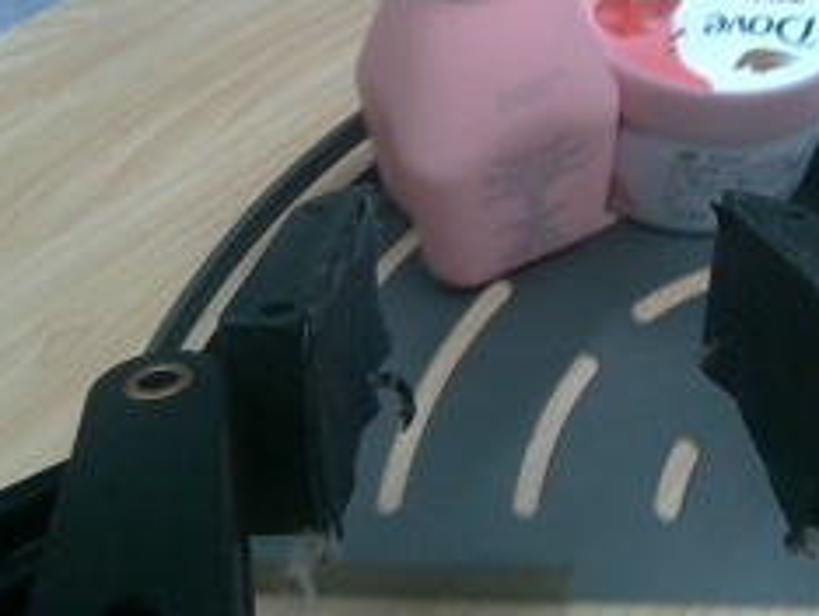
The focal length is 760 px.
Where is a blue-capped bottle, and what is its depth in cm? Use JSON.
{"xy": [484, 71], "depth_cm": 20.0}
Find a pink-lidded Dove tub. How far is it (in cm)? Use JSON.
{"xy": [726, 5], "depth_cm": 24.2}
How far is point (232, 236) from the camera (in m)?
0.238
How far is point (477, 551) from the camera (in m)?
0.212
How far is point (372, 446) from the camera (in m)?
0.233
